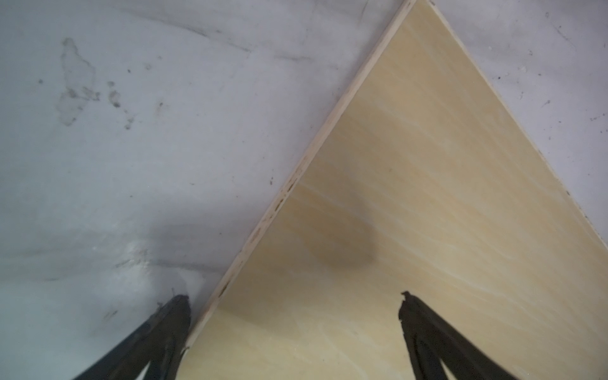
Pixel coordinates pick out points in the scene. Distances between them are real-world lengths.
Between the spot at column 532, row 173 and the spot at column 431, row 88, what's the distance? Round it.
approximately 4 inches
Between the spot at column 217, row 347 and the spot at column 247, row 290, what's the distance? Round it.
approximately 1 inch
Between the spot at column 335, row 77 and the spot at column 289, row 288, what's the distance? Round it.
approximately 4 inches
From the camera, how far is the spot at column 532, row 173? Round it.
approximately 6 inches
Estimate depth: the spot at column 217, row 347. Round it.
approximately 4 inches
is the spot at column 335, row 224 closer than 9 inches to the camera
yep
